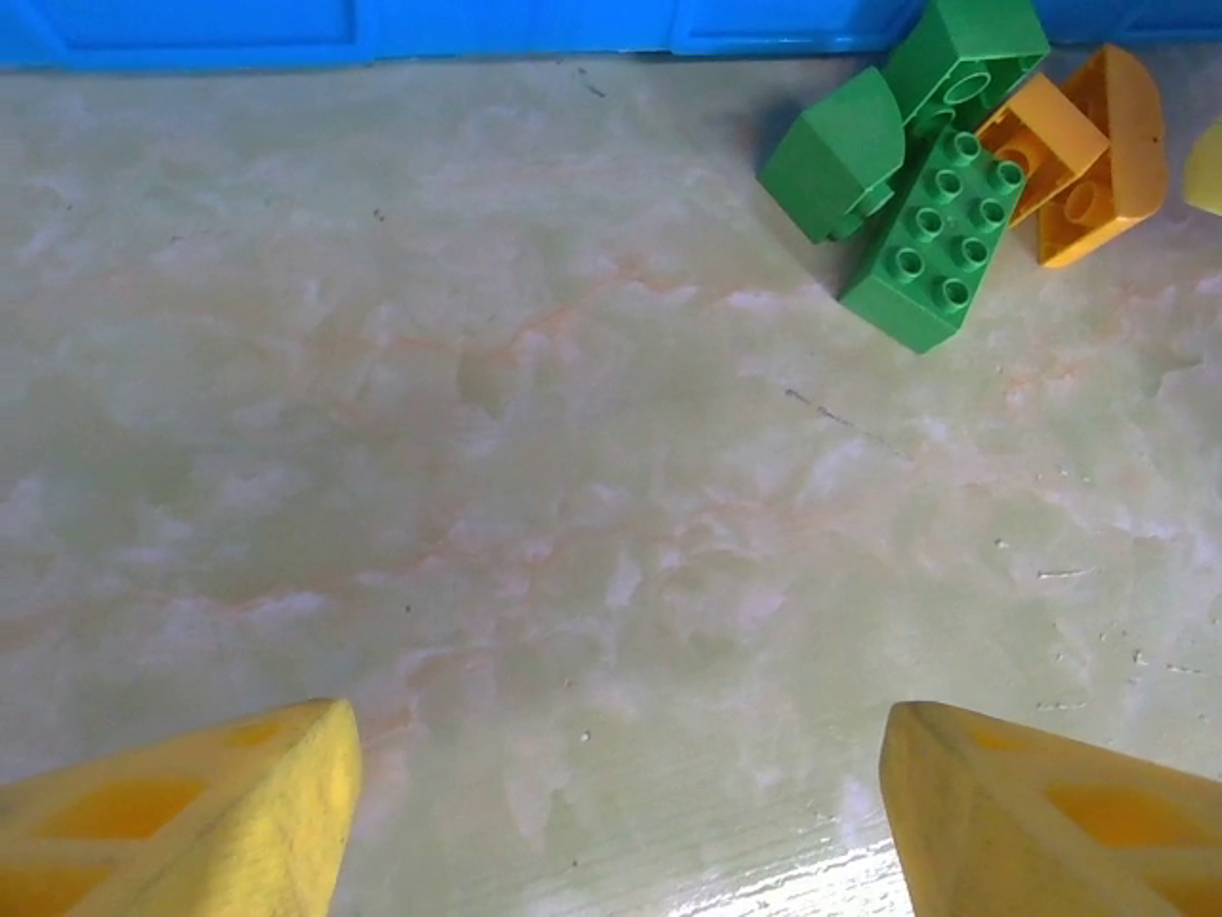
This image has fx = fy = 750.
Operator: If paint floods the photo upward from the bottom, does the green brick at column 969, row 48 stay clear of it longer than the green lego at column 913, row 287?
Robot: yes
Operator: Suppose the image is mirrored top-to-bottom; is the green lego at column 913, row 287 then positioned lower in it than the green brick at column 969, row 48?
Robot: no
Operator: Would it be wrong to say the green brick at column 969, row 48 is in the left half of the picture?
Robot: yes
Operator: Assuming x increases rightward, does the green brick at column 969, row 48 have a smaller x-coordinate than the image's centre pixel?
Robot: no
